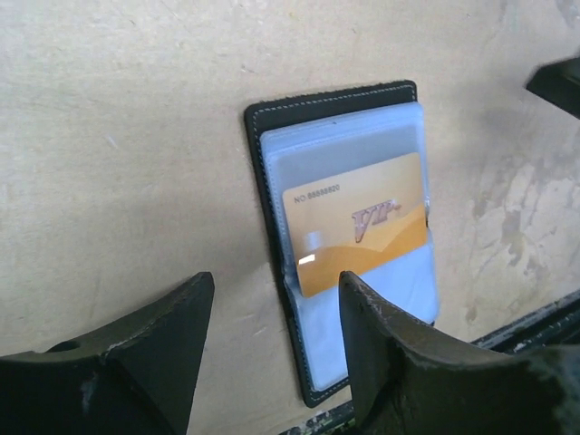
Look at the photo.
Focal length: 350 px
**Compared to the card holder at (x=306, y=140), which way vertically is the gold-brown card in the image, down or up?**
down

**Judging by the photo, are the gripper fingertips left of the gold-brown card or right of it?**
left

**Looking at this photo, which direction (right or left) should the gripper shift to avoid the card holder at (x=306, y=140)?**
left

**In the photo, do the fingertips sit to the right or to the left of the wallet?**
left

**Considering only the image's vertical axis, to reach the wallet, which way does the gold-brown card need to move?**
up

